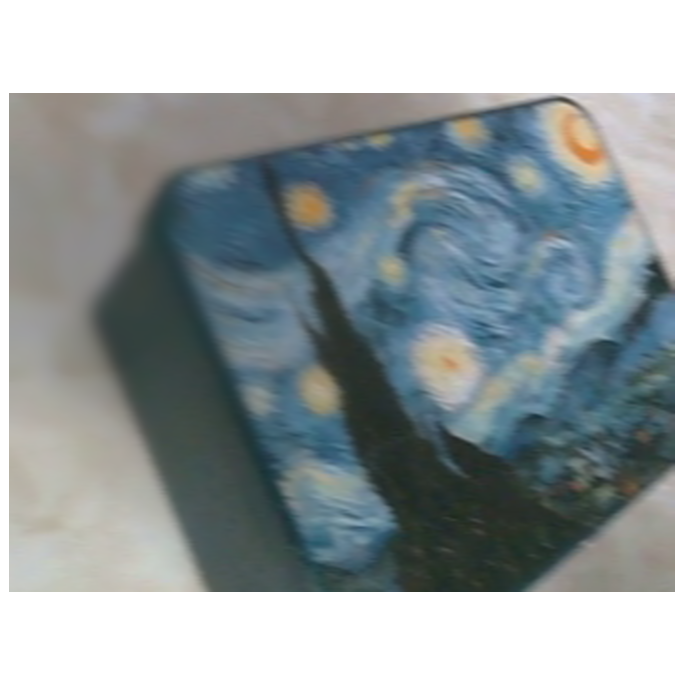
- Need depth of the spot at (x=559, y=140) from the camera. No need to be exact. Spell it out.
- Twenty-five centimetres.
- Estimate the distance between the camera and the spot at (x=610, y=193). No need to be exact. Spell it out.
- Twenty-five centimetres.
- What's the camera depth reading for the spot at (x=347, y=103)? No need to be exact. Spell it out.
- Thirty-one centimetres.
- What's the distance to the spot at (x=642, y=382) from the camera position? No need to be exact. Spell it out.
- Twenty-three centimetres.
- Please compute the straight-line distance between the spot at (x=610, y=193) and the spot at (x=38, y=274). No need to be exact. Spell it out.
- Nineteen centimetres.
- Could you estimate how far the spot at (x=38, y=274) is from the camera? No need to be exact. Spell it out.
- Twenty-two centimetres.
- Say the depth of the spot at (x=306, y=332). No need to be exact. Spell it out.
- Eighteen centimetres.
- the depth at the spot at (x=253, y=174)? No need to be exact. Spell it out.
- Eighteen centimetres.
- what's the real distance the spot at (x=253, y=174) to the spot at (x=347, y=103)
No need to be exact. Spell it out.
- Fourteen centimetres.
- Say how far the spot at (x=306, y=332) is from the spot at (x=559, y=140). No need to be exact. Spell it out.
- Thirteen centimetres.
